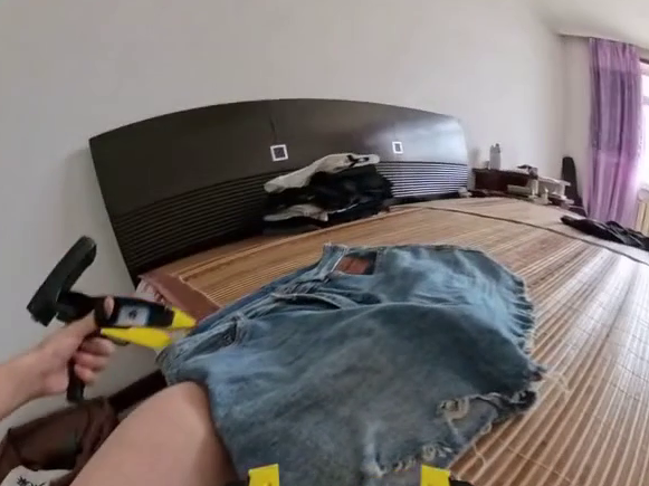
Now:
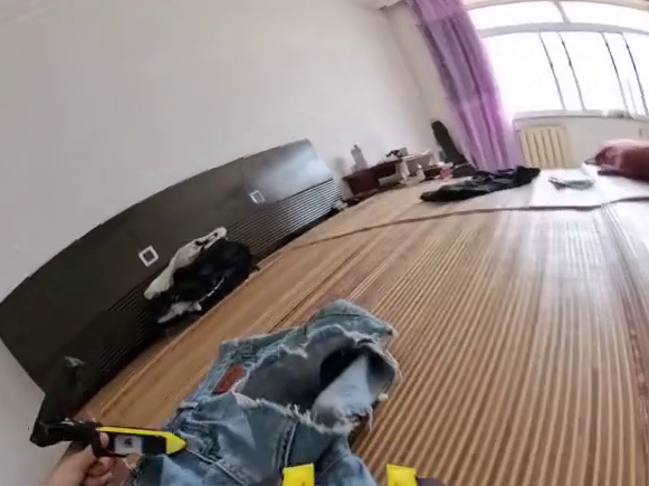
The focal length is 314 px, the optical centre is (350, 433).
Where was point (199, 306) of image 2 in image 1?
[326, 217]
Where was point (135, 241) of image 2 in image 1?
[272, 133]
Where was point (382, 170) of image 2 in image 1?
[513, 178]
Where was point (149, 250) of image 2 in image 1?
[281, 148]
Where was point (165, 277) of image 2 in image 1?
[300, 176]
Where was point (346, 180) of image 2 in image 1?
[475, 172]
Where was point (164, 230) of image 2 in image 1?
[304, 136]
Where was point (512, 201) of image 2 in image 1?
[644, 261]
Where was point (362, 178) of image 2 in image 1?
[490, 177]
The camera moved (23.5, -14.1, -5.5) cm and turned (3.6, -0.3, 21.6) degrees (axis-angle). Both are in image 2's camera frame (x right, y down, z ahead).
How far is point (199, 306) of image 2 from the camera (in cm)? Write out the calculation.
Same point in image 1: (326, 217)
Lens distortion: too large to triangulate
Depth ≈ 107.4 cm
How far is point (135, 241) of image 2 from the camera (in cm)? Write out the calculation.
Same point in image 1: (272, 133)
Lens distortion: too large to triangulate
Depth ≈ 117.9 cm
